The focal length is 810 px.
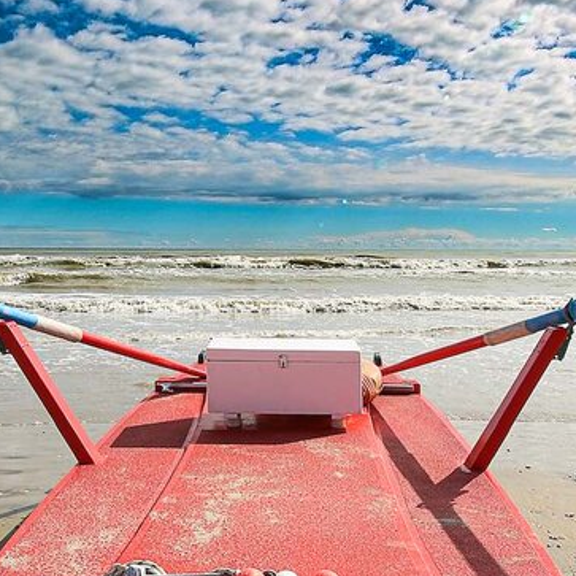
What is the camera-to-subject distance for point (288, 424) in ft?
16.5

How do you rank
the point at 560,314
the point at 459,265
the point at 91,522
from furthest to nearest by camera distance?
the point at 459,265 → the point at 560,314 → the point at 91,522

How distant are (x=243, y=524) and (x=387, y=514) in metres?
0.62

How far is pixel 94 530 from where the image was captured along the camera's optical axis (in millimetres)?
3313

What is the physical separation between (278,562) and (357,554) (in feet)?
0.98

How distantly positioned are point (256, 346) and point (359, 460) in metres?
1.05

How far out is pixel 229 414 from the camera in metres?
5.02

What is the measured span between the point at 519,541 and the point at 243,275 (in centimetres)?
2824

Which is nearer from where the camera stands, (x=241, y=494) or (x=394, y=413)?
(x=241, y=494)

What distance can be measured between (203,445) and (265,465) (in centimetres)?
53

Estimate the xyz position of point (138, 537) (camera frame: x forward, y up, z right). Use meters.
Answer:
(3.17, -0.99, -0.59)

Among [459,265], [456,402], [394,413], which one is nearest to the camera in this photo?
[394,413]

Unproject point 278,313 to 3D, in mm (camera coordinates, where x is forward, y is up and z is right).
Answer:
(19134, -627, -229)

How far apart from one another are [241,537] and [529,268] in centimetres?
3579

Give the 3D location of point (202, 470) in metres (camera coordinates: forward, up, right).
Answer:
(4.05, -0.92, -0.43)

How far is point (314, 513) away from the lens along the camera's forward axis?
11.4ft

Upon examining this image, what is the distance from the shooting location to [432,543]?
332 cm

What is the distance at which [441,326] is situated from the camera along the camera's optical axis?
53.6 ft

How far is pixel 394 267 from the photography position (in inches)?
1452

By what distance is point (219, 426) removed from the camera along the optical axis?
4994mm

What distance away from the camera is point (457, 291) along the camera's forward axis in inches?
996

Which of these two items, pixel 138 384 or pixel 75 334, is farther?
pixel 138 384

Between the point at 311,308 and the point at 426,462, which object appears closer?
the point at 426,462
